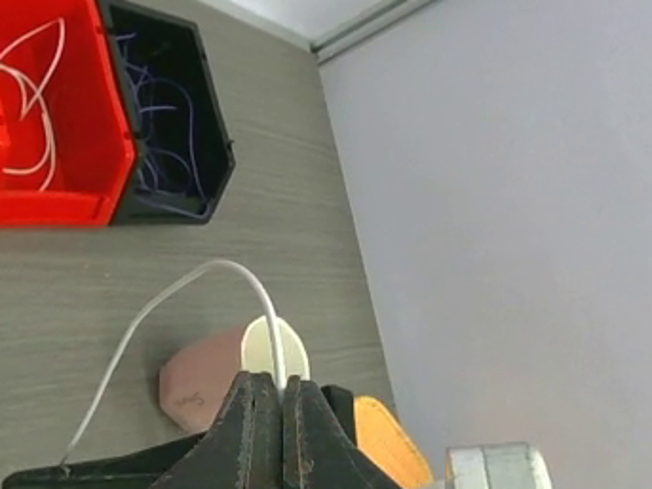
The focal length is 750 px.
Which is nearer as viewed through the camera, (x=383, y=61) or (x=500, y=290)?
(x=500, y=290)

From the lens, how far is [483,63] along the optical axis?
94.4cm

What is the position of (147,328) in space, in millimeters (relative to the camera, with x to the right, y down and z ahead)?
(-154, 72, 634)

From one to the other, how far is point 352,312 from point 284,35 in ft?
1.274

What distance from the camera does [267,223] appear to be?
82.2 centimetres

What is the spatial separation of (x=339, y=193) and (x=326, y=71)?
8.17 inches

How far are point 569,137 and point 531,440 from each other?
35.4 cm

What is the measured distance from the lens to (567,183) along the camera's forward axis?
0.874 metres

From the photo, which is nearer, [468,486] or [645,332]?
[468,486]

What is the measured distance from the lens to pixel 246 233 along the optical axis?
0.789 meters

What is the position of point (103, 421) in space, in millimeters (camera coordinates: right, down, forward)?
(-173, 138, 566)

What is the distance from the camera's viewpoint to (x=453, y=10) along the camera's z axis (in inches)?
38.31

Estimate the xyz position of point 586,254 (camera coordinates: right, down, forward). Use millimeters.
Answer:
(294, 12, 856)

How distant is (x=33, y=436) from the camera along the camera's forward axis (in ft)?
1.682

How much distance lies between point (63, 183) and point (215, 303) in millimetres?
187

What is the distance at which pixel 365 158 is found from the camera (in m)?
1.027

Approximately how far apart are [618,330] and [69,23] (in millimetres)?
636

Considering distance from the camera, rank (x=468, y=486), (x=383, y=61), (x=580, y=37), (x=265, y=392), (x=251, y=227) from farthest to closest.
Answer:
(x=383, y=61), (x=580, y=37), (x=251, y=227), (x=468, y=486), (x=265, y=392)

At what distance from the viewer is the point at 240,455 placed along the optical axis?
93 mm

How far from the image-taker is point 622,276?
0.832 meters

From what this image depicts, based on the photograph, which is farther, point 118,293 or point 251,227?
point 251,227

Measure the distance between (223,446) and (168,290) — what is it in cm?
57.9

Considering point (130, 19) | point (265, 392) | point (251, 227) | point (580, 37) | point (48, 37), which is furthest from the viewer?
point (580, 37)
